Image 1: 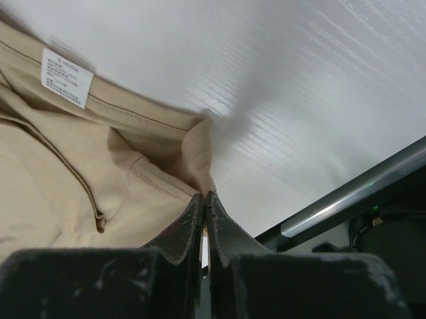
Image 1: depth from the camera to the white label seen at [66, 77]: 16.3 cm
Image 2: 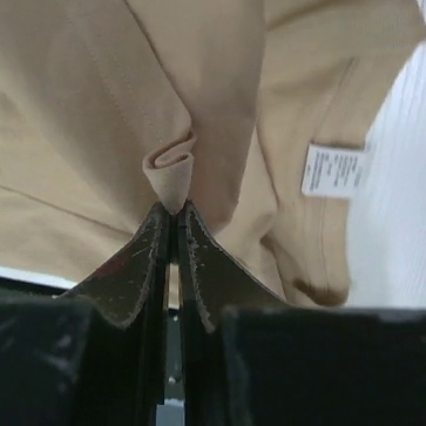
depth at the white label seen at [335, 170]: 25.0 cm
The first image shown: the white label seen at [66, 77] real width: 3.3 cm
